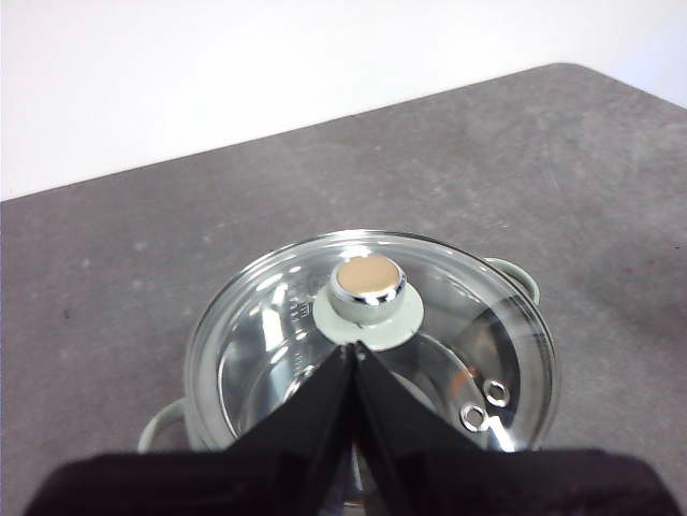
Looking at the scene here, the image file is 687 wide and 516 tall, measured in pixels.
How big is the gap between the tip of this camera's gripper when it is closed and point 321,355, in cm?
30.1

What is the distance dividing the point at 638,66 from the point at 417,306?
3.914ft

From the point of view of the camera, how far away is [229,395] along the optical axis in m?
0.330

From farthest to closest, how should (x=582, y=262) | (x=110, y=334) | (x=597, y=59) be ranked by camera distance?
(x=597, y=59)
(x=582, y=262)
(x=110, y=334)

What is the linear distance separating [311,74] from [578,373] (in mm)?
605

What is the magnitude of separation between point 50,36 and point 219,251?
34.2 centimetres

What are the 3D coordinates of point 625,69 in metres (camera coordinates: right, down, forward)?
(0.653, -0.452, 1.167)

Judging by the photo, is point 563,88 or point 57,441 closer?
point 57,441

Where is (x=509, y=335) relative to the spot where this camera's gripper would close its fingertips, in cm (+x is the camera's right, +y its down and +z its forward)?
(11.3, 2.8, 21.7)

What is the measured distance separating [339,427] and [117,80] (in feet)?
2.346

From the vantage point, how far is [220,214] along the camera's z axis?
0.664m

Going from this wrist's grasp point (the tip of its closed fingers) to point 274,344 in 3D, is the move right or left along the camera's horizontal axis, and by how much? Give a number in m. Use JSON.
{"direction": "left", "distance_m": 0.062}

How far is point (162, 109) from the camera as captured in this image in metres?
0.728

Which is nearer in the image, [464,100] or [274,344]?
[274,344]

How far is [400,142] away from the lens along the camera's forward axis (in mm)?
806

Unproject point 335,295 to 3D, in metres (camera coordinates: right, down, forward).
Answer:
(-0.010, 0.022, 0.293)

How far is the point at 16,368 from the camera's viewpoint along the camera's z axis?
18.92 inches

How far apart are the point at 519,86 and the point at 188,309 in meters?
0.771

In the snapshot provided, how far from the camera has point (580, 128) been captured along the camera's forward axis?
82.6cm

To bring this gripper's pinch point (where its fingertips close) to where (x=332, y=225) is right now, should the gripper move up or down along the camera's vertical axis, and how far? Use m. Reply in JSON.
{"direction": "up", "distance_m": 0.071}

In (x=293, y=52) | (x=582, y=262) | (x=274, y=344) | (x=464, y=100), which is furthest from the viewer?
(x=464, y=100)

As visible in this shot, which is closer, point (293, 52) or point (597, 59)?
point (293, 52)

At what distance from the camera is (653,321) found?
1.683 ft

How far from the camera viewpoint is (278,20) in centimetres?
73.0

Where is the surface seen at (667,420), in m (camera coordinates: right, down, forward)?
(0.277, 0.142, 0.429)

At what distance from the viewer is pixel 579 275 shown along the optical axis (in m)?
0.566

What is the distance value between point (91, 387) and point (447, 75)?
2.609ft
